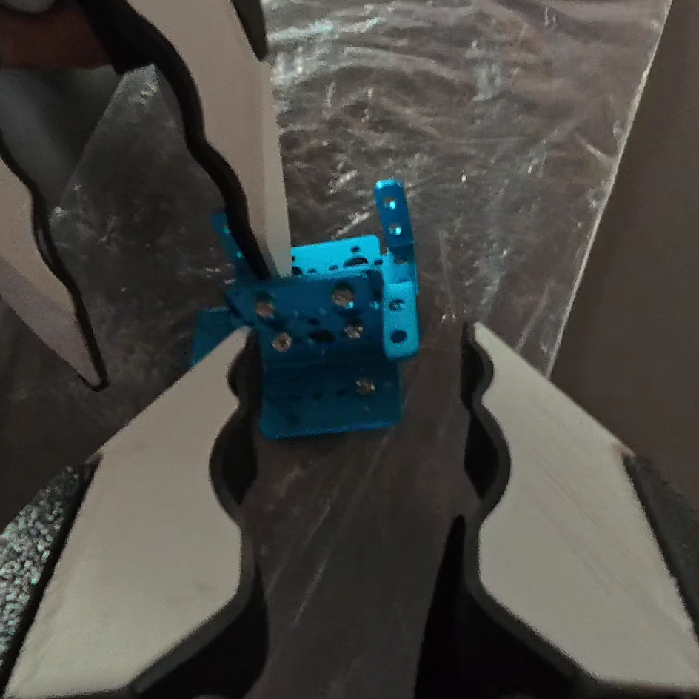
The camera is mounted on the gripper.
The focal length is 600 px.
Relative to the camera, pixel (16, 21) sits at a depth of 17.6 centimetres.
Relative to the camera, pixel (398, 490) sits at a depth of 16.9 centimetres.
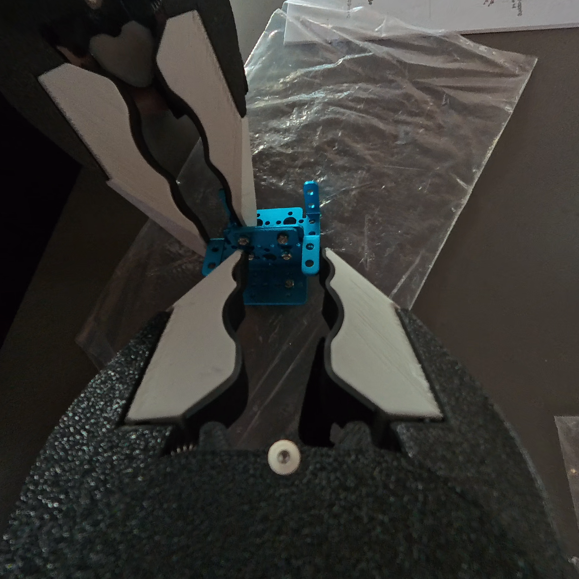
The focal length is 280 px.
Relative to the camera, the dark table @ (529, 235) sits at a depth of 15.6 centimetres.
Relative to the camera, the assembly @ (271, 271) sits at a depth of 16.1 centimetres.
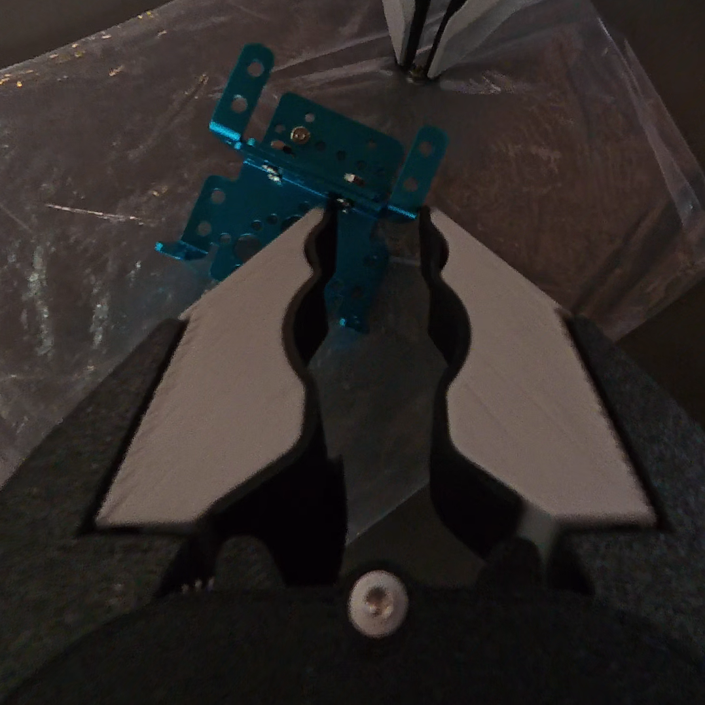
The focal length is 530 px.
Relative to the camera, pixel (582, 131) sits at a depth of 17.1 centimetres.
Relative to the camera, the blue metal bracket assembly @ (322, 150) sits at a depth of 14.1 centimetres.
